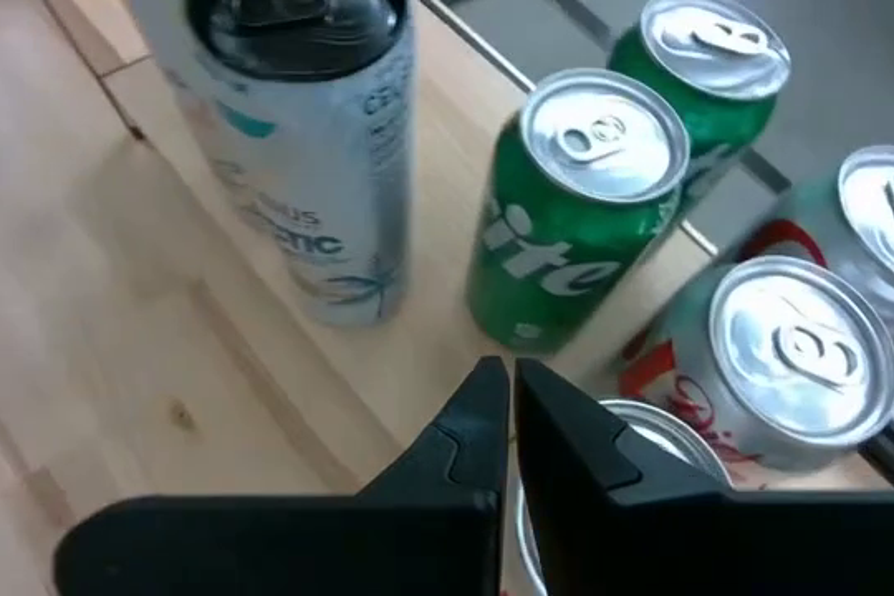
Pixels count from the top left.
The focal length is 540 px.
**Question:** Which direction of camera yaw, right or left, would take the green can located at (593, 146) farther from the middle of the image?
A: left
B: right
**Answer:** A: left

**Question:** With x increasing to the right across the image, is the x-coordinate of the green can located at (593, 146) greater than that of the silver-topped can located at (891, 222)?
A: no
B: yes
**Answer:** A: no

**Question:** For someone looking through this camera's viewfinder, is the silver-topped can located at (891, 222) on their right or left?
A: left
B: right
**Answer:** B: right

